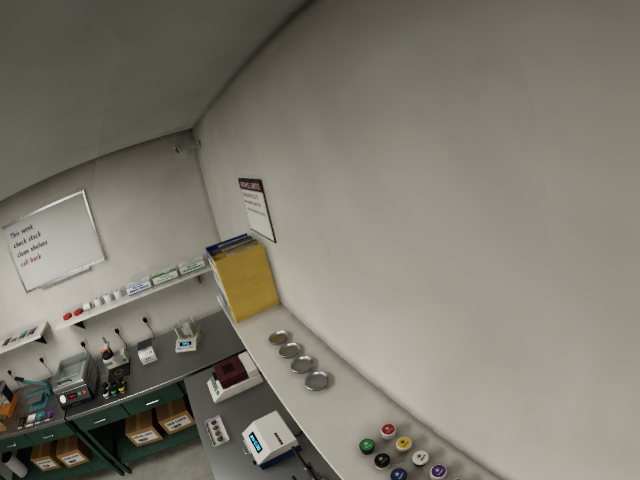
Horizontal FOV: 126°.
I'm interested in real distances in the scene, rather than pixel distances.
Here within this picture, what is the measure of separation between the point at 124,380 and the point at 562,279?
8.080 ft

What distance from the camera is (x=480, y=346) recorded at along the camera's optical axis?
0.417m

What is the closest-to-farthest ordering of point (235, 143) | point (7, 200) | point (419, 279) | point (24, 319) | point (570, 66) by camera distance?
point (570, 66) < point (419, 279) < point (235, 143) < point (7, 200) < point (24, 319)

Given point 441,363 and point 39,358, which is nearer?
point 441,363

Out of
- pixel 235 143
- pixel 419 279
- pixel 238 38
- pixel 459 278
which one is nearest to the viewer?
pixel 459 278

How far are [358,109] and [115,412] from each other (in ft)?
7.969

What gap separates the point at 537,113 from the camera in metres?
0.237

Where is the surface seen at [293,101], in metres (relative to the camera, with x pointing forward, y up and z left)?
(0.665, 0.344, 0.066)

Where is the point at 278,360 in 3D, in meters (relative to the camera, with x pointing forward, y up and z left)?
(0.995, -0.440, 0.152)

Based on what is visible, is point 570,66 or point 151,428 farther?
point 151,428

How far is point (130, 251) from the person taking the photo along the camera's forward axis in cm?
203.7

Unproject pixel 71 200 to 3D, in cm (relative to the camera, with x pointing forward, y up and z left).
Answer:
(167.8, 30.9, 194.2)

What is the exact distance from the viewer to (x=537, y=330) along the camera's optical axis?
314 mm

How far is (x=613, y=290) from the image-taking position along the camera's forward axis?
0.206 meters

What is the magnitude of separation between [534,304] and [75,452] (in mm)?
3302

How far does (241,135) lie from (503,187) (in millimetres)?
1004

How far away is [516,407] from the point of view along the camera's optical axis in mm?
366

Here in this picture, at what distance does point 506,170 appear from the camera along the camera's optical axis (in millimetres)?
299

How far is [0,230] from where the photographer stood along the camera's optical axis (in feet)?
4.375

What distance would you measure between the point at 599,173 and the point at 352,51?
427 millimetres

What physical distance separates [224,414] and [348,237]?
1407 mm

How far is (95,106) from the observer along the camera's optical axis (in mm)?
691

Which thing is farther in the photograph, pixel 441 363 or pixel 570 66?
pixel 441 363
